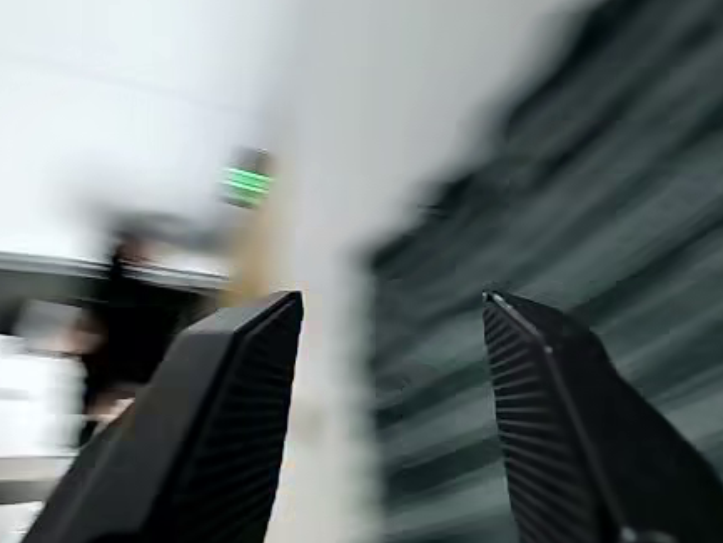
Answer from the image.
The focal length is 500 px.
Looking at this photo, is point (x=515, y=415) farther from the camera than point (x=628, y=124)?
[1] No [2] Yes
1

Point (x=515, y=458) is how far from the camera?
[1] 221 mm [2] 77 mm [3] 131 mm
2

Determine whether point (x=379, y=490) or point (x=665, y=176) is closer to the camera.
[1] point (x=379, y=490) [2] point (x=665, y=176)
2

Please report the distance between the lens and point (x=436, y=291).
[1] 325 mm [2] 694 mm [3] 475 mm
1

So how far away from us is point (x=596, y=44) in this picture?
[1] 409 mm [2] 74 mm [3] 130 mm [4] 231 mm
4

